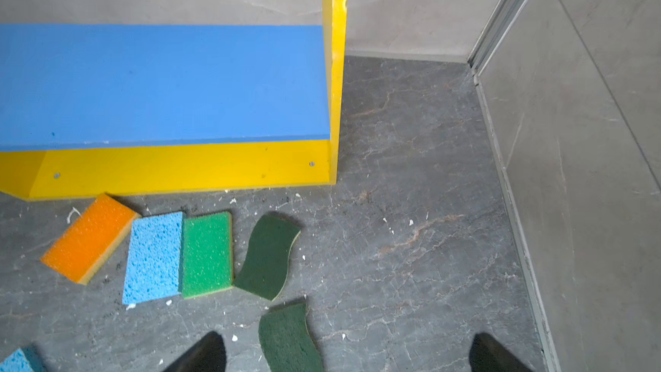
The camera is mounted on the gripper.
Looking at a see-through print of this image from behind, is the orange sponge at x=90, y=240 to the right or left of the bright green sponge at x=206, y=231?
=> right
Suppose I flip the picture like a mirror. Where does the orange sponge at x=90, y=240 land relative to the bright green sponge at x=206, y=231: left or right?
=> right
